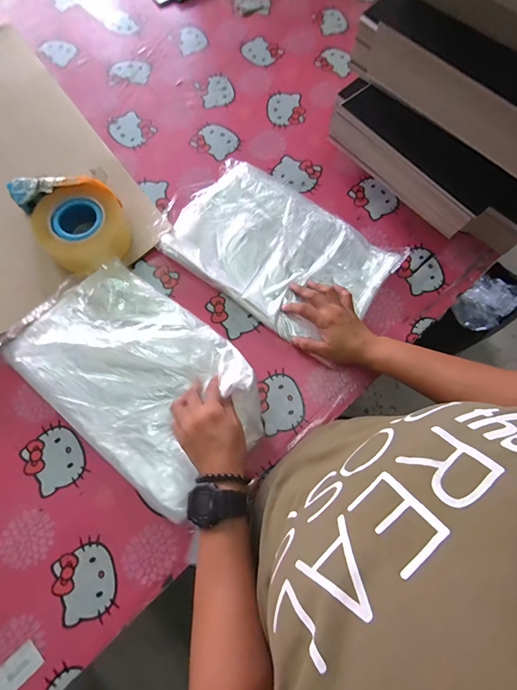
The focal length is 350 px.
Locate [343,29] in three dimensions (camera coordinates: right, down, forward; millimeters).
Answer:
(176, -655, 720)

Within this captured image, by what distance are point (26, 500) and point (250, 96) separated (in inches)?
29.91

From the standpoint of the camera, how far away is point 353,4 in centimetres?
74.2

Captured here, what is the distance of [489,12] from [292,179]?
12.76 inches

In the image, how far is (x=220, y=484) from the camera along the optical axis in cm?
37.3

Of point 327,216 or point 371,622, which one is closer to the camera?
point 371,622

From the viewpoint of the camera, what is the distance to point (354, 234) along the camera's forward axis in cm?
56.0

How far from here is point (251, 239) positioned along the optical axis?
55.7 centimetres

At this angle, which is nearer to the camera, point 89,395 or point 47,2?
point 89,395

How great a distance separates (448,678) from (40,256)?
2.052ft

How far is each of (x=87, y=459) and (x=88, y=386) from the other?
0.321 feet

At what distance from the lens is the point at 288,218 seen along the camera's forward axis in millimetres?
568

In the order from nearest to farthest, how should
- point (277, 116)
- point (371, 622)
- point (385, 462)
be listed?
point (371, 622), point (385, 462), point (277, 116)

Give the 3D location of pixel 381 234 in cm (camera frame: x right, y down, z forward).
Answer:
(20.4, -18.4, 57.5)

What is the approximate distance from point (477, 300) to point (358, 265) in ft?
2.462

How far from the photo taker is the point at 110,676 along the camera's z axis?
110.7 cm

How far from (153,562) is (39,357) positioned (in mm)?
308

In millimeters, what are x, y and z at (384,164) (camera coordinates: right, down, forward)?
(185, -265, 510)

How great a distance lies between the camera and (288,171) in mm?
615

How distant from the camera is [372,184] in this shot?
0.608 metres

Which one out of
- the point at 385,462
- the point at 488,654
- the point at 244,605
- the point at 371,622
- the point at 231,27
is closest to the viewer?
the point at 488,654

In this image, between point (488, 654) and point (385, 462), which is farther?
point (385, 462)

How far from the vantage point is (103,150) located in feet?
2.005
